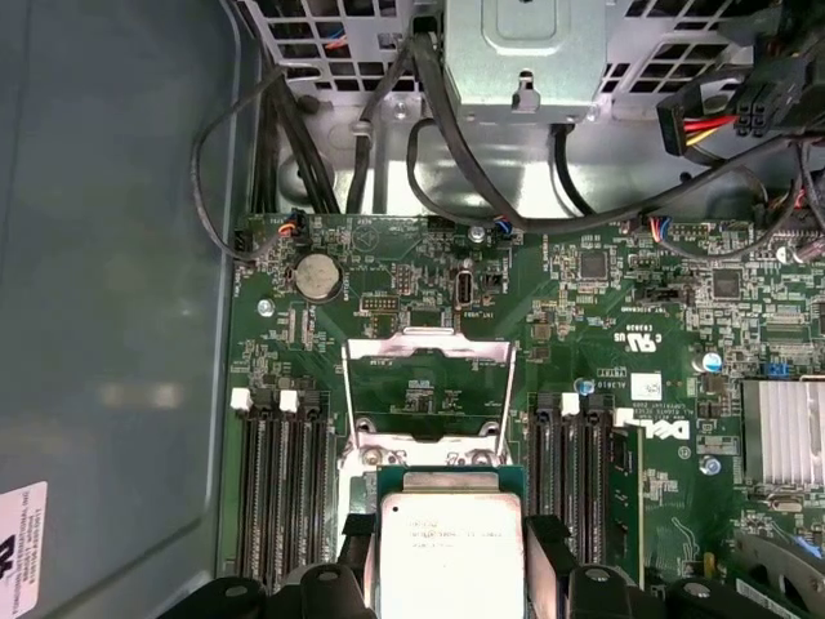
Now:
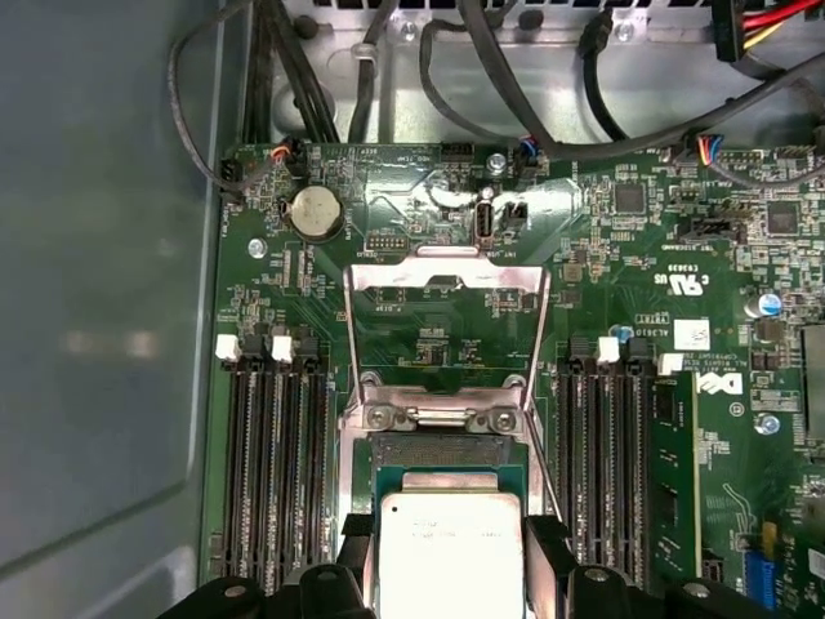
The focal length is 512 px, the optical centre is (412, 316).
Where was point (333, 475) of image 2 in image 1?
[332, 508]
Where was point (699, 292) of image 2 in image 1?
[653, 349]
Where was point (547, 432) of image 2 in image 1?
hidden
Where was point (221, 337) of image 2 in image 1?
[235, 390]
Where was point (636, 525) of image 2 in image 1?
[595, 554]
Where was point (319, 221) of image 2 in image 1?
[320, 285]
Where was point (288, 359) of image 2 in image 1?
[293, 409]
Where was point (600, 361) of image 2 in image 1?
[563, 414]
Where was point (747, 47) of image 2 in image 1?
[689, 144]
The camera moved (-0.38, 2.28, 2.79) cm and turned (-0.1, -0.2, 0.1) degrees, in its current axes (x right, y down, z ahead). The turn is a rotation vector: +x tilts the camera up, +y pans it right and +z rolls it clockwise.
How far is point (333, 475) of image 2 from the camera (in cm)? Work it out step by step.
Same point in image 1: (332, 508)
Lens distortion: small
With the camera's turn undone = (332, 508) rotated by (0.1, 0.2, -0.1) degrees = (334, 507)
Disparity in y = 507 - 475 = 32 px
Pixels from centre = 507 - 316 = 191 px
Depth = (focal length × move down - pixels from centre × move ahead) / disparity = (512 × 2.28 - 191 × 2.79) / 32 = (1167.36 - 532.89) / 32 = 634.47 / 32 = 19.8 cm
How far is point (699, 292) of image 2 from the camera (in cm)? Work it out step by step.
Same point in image 1: (653, 349)
Lens distortion: small
With the camera's turn undone = (653, 349) rotated by (0.1, 0.2, -0.1) degrees = (655, 348)
Disparity in y = 348 - 292 = 56 px
Pixels from centre = 348 - 316 = 32 px
Depth = (focal length × move down - pixels from centre × move ahead) / disparity = (512 × 2.28 - 32 × 2.79) / 56 = (1167.36 - 89.28) / 56 = 1078.08 / 56 = 19.3 cm
